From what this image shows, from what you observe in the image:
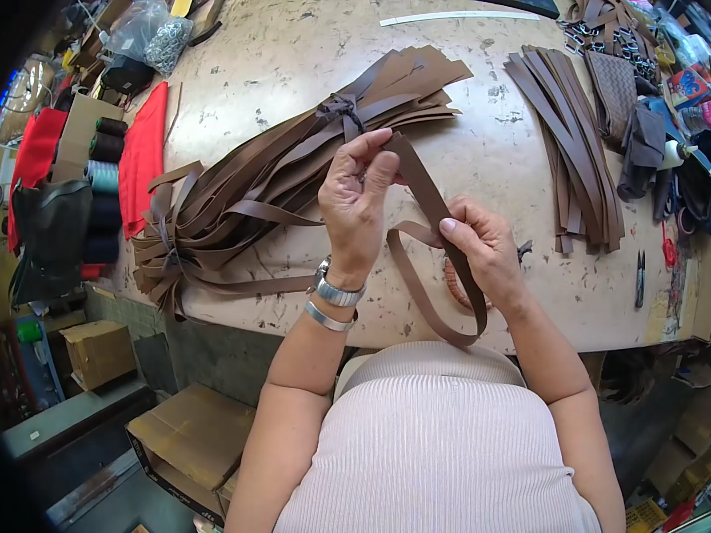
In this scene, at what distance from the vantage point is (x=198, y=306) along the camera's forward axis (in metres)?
0.439

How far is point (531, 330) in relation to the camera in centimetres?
21.7

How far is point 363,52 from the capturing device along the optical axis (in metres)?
0.348

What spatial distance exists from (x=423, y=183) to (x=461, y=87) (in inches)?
10.06

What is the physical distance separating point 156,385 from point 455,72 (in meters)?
2.437

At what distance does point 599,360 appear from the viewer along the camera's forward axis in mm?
633

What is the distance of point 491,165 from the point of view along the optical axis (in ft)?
1.076

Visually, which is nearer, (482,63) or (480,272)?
(480,272)

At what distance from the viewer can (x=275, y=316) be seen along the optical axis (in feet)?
1.349

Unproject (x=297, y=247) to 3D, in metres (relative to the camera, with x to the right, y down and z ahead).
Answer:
(-0.086, -0.028, 0.396)

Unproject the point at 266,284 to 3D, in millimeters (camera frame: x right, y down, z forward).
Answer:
(-140, 28, 412)

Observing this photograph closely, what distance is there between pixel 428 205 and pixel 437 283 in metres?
0.170

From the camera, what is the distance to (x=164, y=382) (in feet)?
4.929

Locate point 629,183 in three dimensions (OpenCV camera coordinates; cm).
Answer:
(43.3, -14.0, 25.3)

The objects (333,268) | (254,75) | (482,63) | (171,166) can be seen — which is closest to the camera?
(333,268)

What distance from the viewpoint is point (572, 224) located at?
0.296 metres

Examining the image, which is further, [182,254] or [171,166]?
[171,166]

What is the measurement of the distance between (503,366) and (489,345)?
0.178 ft

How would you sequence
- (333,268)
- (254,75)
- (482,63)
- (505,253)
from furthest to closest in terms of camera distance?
(254,75), (482,63), (333,268), (505,253)

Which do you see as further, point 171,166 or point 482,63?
point 171,166

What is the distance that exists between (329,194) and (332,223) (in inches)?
0.91

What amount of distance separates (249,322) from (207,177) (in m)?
0.249

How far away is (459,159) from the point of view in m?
0.338
